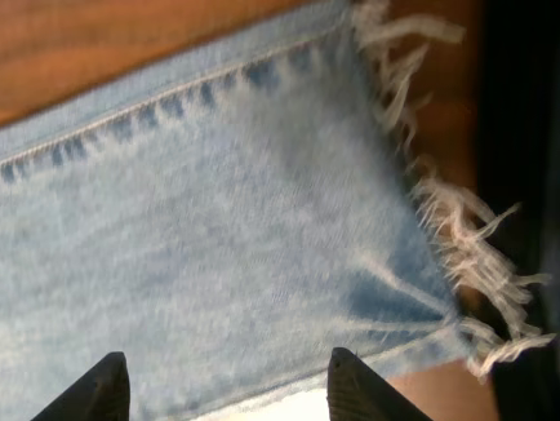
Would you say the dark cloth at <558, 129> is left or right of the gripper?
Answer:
right
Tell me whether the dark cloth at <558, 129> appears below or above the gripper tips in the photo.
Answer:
above
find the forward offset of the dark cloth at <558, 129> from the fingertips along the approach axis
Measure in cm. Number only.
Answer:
3.6
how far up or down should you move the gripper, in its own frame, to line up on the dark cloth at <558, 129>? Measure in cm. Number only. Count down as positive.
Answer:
-5.1
